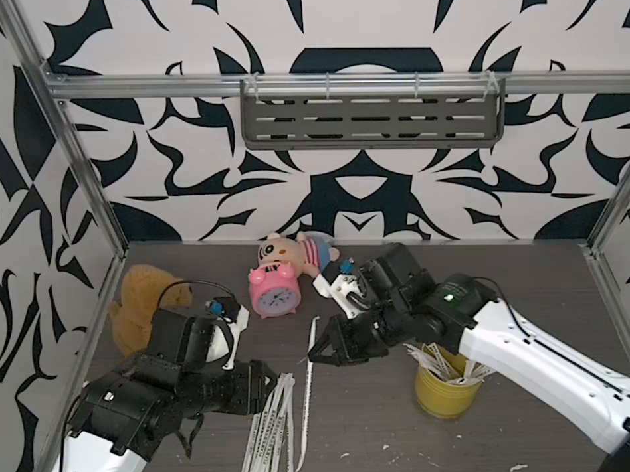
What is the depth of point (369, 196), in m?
1.171
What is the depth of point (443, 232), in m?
1.265
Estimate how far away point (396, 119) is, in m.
0.958
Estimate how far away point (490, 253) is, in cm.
124.7
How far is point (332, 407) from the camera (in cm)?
96.0
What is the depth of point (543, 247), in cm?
125.8
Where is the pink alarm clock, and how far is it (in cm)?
(274, 287), 104.3 cm
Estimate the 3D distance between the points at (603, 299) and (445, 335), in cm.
76.0
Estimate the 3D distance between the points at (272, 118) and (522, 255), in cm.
67.5
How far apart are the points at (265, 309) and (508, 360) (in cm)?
64.8
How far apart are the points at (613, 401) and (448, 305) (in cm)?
18.3
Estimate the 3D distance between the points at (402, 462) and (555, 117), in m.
0.748
